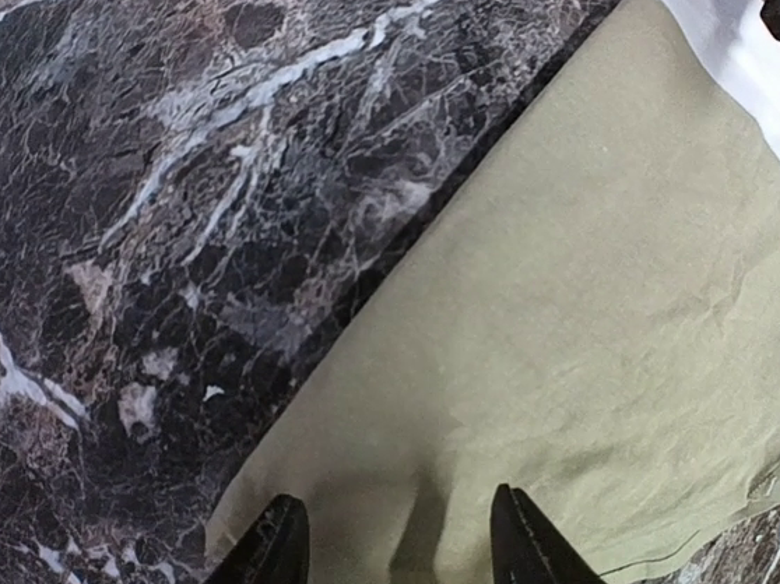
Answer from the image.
Aligning with the olive cloth at (x=607, y=336). Lateral correction? Vertical correction (cm)?
Answer: 5.8 centimeters right / 1.8 centimeters up
How far ahead of the fingertips, along the gripper's axis, is the olive cloth at (x=607, y=336) (cm)?
Answer: 4.1 centimeters
